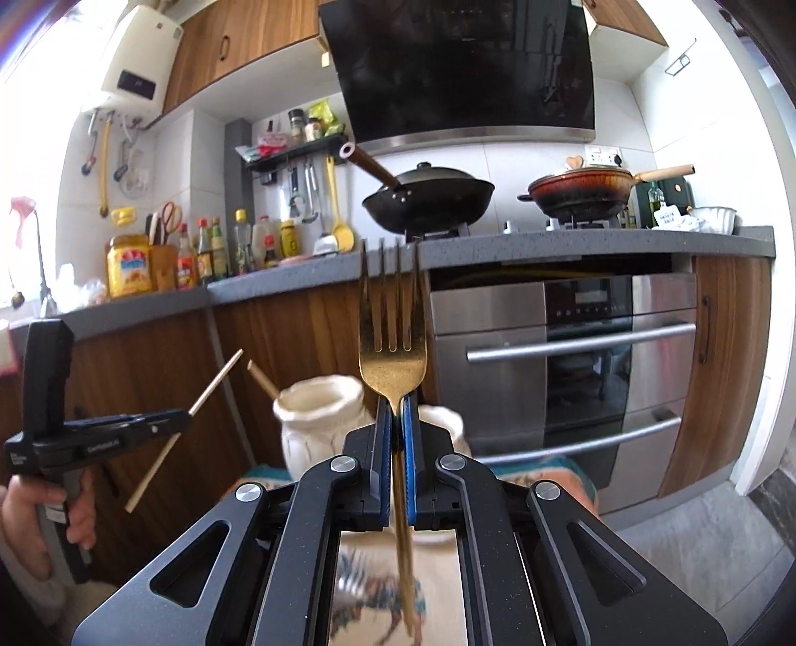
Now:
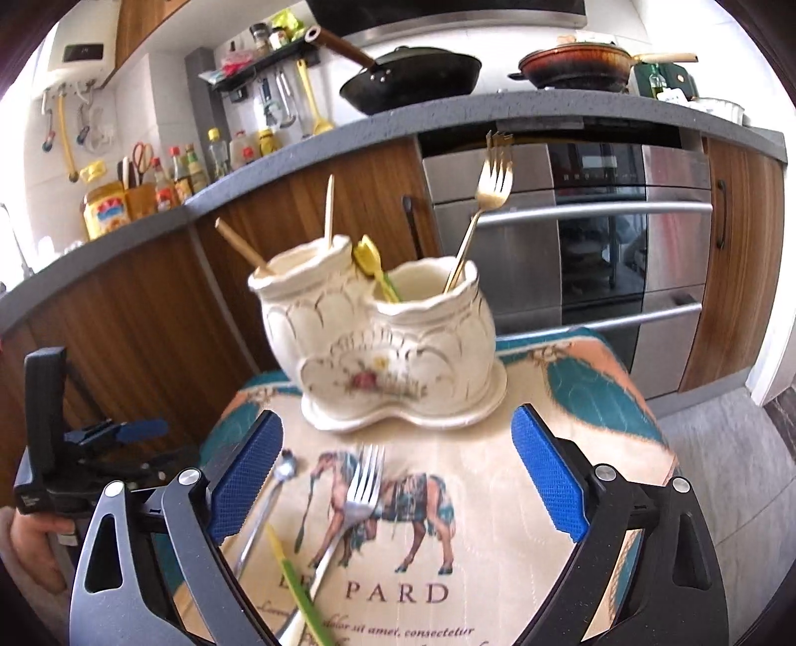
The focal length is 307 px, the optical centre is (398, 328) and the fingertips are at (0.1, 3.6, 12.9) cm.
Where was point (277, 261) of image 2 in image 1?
[297, 389]
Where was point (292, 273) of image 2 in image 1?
[314, 415]
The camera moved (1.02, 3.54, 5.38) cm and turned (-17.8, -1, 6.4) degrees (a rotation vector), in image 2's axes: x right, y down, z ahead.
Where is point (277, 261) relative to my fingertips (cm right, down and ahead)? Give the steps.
In image 1: (297, 389)
Lens distortion: too large to triangulate
Depth by eye: about 24.0 cm
Right of the camera: about -10.2 cm
Down from the camera: about -5.7 cm
From the fingertips = (right, down, depth) - fingertips = (-10.2, -5.7, 24.0) - (0.1, 3.6, 12.9) = (-10.3, -9.3, 11.1) cm
Between the fingers? no
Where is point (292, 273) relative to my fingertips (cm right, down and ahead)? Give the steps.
In image 1: (314, 415)
Lens distortion: too large to triangulate
Depth by eye: about 18.1 cm
Right of the camera: about -6.6 cm
Down from the camera: about -3.5 cm
From the fingertips = (right, down, depth) - fingertips = (-6.6, -3.5, 18.1) - (0.1, 3.6, 12.9) = (-6.7, -7.1, 5.2) cm
Between the fingers? no
